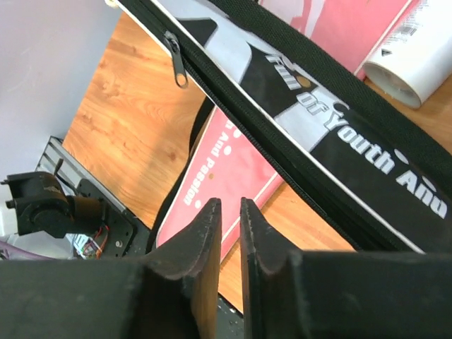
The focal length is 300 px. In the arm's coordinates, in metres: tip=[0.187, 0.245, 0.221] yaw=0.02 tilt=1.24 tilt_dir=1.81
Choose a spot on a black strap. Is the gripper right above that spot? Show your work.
Black strap: pixel (203, 109)
Spot straight below the gripper: (336, 234)
Gap right in the picture ≈ -0.163 m
Gap up in the picture ≈ 0.184 m
Picture right, in the arm's axes = (cos(yaw), sin(yaw)) = (cos(0.02), sin(0.02)) = (1.000, 0.020)
Picture up, in the arm's axes = (-sin(yaw), cos(yaw)) = (-0.020, 1.000)
Move = gap right · picture right + gap up · picture up = -0.163 · (1.000, 0.020) + 0.184 · (-0.020, 1.000) = (-0.167, 0.181) m
Target = tip + move = (0.187, 0.245) + (-0.167, 0.181) = (0.020, 0.426) m
Distance to move = √((-0.167)² + 0.181²) = 0.246 m
Lined up (within 0.02 m)? 0.246 ≥ 0.02, so no
